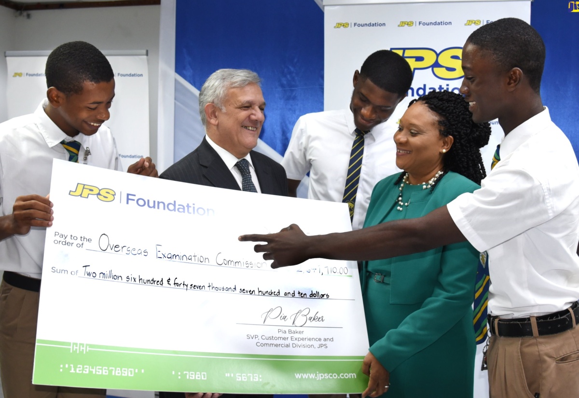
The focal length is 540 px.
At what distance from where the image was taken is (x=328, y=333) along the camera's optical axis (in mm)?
2127

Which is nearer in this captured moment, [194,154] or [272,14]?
[194,154]

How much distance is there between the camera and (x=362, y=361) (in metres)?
2.12

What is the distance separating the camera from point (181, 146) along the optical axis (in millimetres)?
4773

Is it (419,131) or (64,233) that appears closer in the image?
(64,233)

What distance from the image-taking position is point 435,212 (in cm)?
191

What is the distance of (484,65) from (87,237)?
5.10 feet

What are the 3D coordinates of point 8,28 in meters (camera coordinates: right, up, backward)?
(-3.16, 1.91, -6.04)

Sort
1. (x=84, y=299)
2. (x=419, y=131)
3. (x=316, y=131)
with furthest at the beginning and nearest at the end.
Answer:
(x=316, y=131) > (x=419, y=131) > (x=84, y=299)

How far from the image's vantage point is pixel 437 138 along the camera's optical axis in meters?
2.26

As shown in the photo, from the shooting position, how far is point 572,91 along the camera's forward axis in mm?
4406

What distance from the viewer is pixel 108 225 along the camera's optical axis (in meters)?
1.99

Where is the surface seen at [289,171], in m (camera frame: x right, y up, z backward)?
(0.00, 0.18, -3.50)

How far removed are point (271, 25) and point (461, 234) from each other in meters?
3.49

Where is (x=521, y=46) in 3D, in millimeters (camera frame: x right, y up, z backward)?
(807, 531, -1866)

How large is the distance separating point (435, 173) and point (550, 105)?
2.70m

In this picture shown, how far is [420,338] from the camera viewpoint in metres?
2.03

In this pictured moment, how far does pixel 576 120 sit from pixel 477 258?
2.91 metres

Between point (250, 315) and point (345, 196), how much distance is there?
129 cm

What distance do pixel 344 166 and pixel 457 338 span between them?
53.9 inches

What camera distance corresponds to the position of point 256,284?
2.10 m

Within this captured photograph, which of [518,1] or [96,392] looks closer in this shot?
[96,392]

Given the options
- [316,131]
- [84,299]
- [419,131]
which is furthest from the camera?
[316,131]
